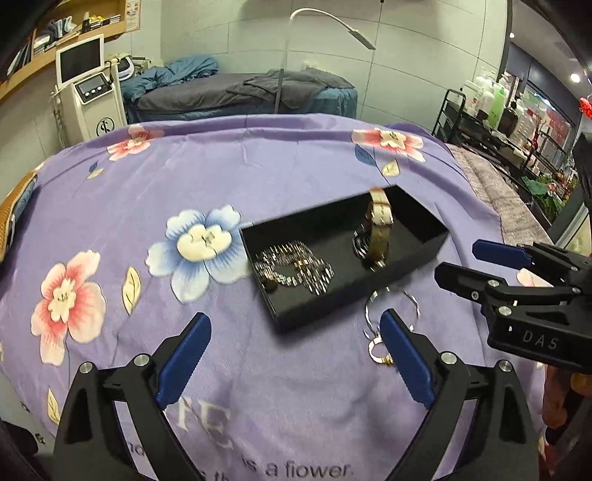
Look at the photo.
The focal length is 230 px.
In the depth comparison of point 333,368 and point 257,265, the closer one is point 333,368.
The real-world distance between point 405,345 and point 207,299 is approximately 17.1 centimetres.
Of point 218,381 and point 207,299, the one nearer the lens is point 218,381.
